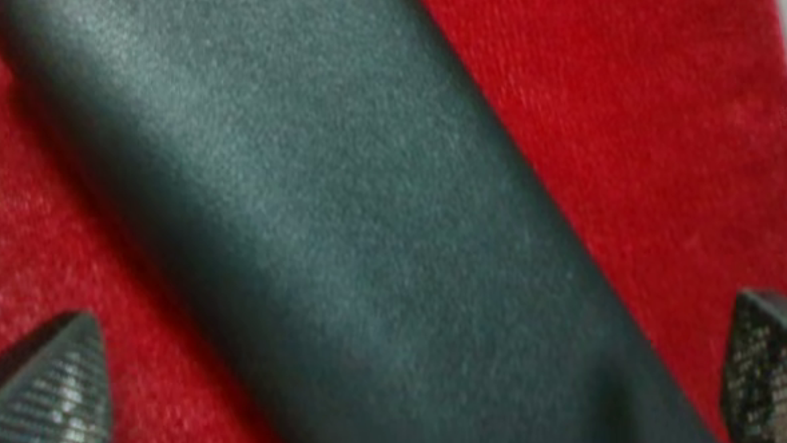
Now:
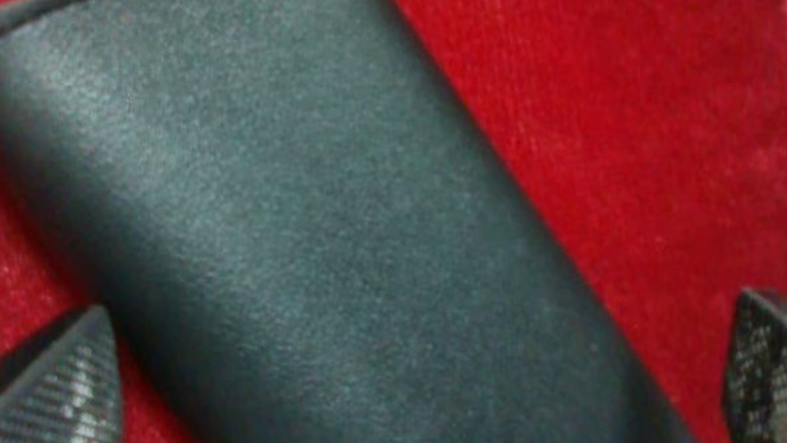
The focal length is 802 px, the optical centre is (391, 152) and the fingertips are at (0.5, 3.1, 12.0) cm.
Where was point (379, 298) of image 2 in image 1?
[376, 225]
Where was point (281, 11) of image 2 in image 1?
out of view
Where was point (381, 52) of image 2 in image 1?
[380, 4]
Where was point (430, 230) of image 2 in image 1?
[423, 166]
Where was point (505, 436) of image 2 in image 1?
[488, 350]
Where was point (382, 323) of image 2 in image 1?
[379, 246]
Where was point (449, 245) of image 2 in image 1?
[440, 179]
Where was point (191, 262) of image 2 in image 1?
[210, 188]
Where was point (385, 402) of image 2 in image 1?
[380, 315]
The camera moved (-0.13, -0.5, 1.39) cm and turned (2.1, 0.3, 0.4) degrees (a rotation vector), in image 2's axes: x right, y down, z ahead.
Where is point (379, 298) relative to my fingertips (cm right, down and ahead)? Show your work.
Same point in image 1: (376, 225)
Lens distortion: small
With the camera's turn undone = (376, 225) rotated by (-2.1, -0.3, -0.4) degrees = (372, 255)
Shift in y = 255 − 298 = -43 px
Pixels from centre = 255 − 152 = 103 px
Depth = (focal length × move down − pixels from centre × move ahead) ÷ shift = (802 × (-0.5) − 103 × 1.39) ÷ (-43) = (-401 − 143.17) ÷ (-43) = -544.17 ÷ (-43) = 12.7 cm
Right of the camera = (x − centre x) × depth ÷ focal length = (379 − 391) × 12.7 ÷ 802 = -0.2 cm
Down from the camera = (y − centre y) × depth ÷ focal length = (298 − 152) × 12.7 ÷ 802 = 2.3 cm
From the fingertips = (right, down, depth) − fingertips = (-0.2, 2.3, 12.7) − (0.5, 3.1, 12.0) = (-0.7, -0.8, 0.7) cm
Is that point where the fingertips would close? maybe
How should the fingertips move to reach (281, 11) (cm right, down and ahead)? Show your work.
Same point in image 1: out of view, so can't triangulate
Depth ≈ 12.2 cm
Right of the camera = (x − centre x) × depth ÷ focal length = (281 − 391) × 12.2 ÷ 802 = -1.7 cm
Down from the camera = (y − centre y) × depth ÷ focal length = (11 − 152) × 12.2 ÷ 802 = -2.1 cm
From the fingertips = (right, down, depth) − fingertips = (-1.7, -2.1, 12.2) − (0.5, 3.1, 12.0) = (-2.2, -5.2, 0.2) cm
Is that point where the fingertips would close? no
